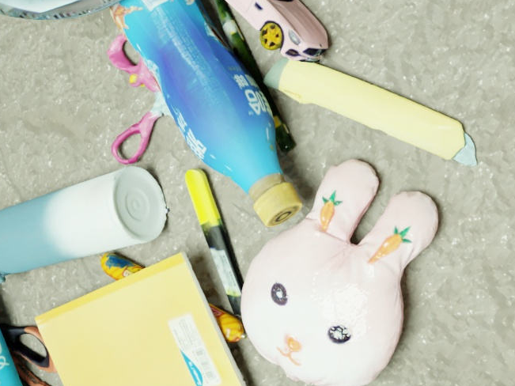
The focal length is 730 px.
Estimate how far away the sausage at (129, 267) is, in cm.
60.6
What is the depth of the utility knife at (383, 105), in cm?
48.9
